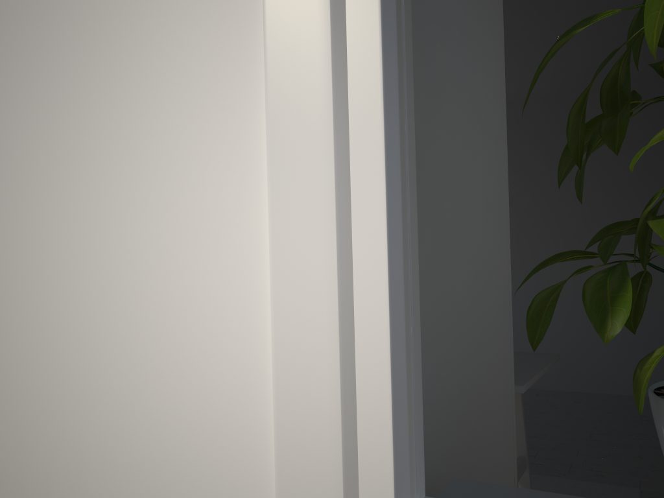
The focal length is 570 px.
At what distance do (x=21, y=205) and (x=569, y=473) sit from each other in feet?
10.1

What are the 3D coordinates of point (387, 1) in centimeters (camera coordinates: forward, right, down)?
(27, 3, -13)

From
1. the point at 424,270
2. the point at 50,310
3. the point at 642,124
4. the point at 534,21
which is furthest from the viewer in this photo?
the point at 642,124

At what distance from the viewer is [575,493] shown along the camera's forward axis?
2631 mm

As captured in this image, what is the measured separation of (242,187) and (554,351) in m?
5.12

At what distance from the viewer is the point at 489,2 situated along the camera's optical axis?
86 cm

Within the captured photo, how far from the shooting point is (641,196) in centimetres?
465

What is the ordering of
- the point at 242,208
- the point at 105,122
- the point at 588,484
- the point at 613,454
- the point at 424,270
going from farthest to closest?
1. the point at 613,454
2. the point at 588,484
3. the point at 424,270
4. the point at 105,122
5. the point at 242,208

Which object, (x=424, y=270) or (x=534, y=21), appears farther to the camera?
(x=534, y=21)

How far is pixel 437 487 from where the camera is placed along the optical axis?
0.60m

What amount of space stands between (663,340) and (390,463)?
5.06 metres

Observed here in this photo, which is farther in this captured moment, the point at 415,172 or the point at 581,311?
the point at 581,311

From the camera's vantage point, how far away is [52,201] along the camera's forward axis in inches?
15.7

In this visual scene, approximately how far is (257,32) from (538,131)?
519 centimetres

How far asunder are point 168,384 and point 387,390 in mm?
147

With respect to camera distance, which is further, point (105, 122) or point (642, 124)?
point (642, 124)

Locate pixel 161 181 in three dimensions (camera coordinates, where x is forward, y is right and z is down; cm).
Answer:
(35, -10, -5)

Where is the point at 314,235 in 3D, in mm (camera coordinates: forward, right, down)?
(288, -9, -18)

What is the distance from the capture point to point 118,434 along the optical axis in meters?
0.37

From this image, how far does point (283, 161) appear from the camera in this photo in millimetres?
297

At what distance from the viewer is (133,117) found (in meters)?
0.36

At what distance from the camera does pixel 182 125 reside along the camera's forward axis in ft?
1.12

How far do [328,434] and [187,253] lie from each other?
135 millimetres
